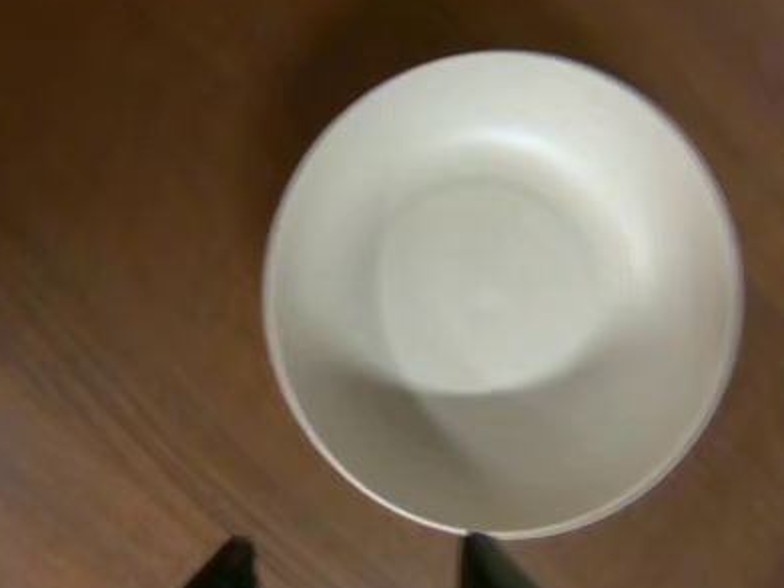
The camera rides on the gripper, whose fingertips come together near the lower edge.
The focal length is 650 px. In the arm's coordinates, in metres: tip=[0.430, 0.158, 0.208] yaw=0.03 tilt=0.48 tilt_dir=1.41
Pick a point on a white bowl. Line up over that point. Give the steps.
White bowl: at (504, 265)
Where the gripper would land: (321, 424)
Offset right in the picture: about 0.090 m
Offset up in the picture: about 0.073 m
Picture right, in the arm's axes = (cos(yaw), sin(yaw)) = (cos(0.03), sin(0.03)) = (1.000, 0.030)
Picture up, in the arm's axes = (-sin(yaw), cos(yaw)) = (-0.030, 1.000)
Move = offset right * picture right + offset up * picture up = 0.090 * (1.000, 0.030) + 0.073 * (-0.030, 1.000) = (0.088, 0.076) m
New position = tip + move = (0.430, 0.158) + (0.088, 0.076) = (0.518, 0.234) m
Length of the move = sqrt(0.088^2 + 0.076^2) = 0.116 m
Lined up before the move (within 0.02 m)? 0.116 >= 0.02, so no
